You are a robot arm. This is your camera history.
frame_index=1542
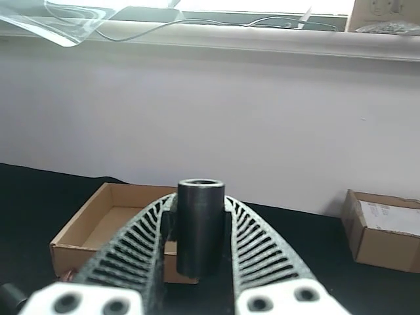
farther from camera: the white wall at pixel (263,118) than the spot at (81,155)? no
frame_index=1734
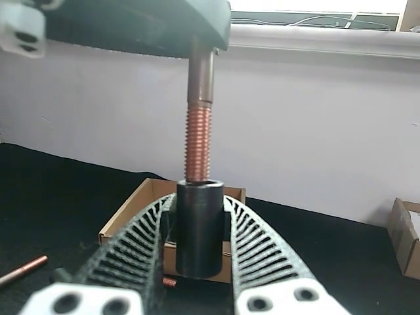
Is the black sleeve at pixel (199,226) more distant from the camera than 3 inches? yes
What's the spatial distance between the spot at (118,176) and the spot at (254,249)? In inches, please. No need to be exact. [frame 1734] Roughly 22 inches in a straight line.
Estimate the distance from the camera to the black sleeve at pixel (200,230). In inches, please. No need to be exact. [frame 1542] The camera is 5 inches from the black sleeve at pixel (200,230).
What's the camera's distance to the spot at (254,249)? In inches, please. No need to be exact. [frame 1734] The camera is 4 inches from the spot at (254,249).
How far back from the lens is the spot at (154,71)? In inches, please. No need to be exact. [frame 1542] Maybe 19 inches.
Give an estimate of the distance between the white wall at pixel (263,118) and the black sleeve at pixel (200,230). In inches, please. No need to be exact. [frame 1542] Best guess: 14 inches.
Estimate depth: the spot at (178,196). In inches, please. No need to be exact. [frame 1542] About 5 inches.
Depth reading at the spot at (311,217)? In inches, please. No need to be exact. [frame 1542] Roughly 19 inches from the viewpoint.
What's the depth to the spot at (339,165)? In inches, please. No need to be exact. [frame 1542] Somewhere near 18 inches.
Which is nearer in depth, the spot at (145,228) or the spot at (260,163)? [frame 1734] Should be the spot at (145,228).
